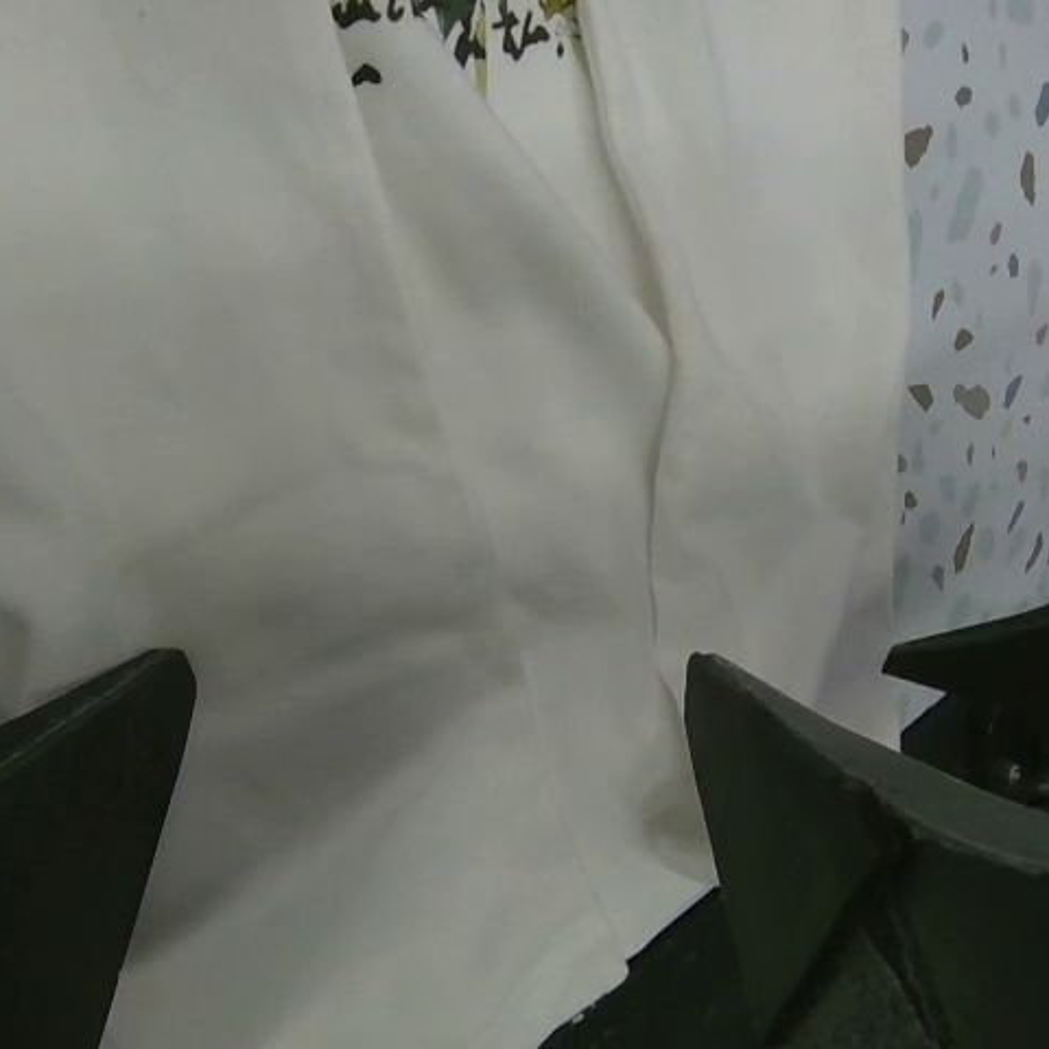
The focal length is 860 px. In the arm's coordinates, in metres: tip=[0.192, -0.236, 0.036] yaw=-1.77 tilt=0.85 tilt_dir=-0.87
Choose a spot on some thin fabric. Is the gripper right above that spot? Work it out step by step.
Thin fabric: pixel (208, 348)
Going straight down, the gripper lands at: (355, 627)
Gap right in the picture ≈ -0.028 m
Gap up in the picture ≈ 0.054 m
Picture right, in the arm's axes = (cos(yaw), sin(yaw)) = (cos(-1.77), sin(-1.77)) = (-0.198, -0.980)
Picture up, in the arm's axes = (-sin(yaw), cos(yaw)) = (0.980, -0.198)
Move = gap right × picture right + gap up × picture up = -0.028 × (-0.198, -0.980) + 0.054 × (0.980, -0.198) = (0.058, 0.017) m
Goal = tip + move = (0.192, -0.236) + (0.058, 0.017) = (0.250, -0.219) m
Length of the move = √(0.058² + 0.017²) = 0.060 m
Lined up (within 0.02 m)? 0.060 ≥ 0.02, so no
